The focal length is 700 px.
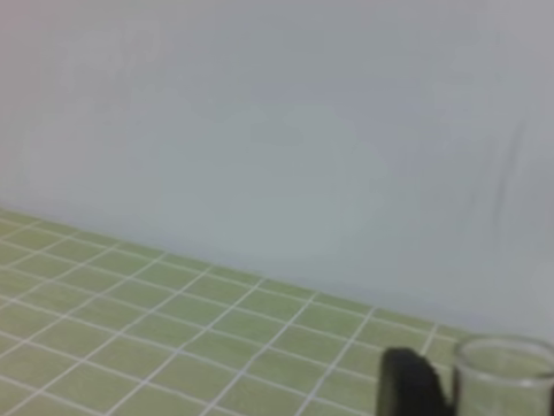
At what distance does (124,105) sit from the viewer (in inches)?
23.96

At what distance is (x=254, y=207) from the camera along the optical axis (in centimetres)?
58.7

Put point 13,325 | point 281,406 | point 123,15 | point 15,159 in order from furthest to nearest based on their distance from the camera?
point 15,159 → point 123,15 → point 13,325 → point 281,406

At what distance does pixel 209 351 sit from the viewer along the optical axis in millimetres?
476

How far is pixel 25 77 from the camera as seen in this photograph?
0.644 metres

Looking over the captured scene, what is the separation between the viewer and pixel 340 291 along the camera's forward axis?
57.5 cm

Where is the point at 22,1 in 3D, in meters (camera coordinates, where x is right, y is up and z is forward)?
(-0.224, 0.181, 0.620)

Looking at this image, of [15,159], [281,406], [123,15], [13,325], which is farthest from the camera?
[15,159]

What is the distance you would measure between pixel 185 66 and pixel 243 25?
0.061 m

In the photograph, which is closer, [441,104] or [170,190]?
[441,104]

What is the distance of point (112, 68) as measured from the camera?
603mm

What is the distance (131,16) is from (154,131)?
0.094m

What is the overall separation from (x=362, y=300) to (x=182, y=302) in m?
0.147

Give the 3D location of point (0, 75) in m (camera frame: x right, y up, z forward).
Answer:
(-0.259, 0.124, 0.654)

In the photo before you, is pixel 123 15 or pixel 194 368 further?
pixel 123 15

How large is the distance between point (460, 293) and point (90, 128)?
35.0cm

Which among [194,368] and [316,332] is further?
[316,332]

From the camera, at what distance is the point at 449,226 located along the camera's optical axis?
1.721 feet

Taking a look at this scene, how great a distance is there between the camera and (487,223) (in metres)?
0.513

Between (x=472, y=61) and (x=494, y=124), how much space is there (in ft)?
0.148

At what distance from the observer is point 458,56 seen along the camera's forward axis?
0.489 m

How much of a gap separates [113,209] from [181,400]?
0.273 meters

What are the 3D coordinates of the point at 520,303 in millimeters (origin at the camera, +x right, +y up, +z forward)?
(176, -70, 519)
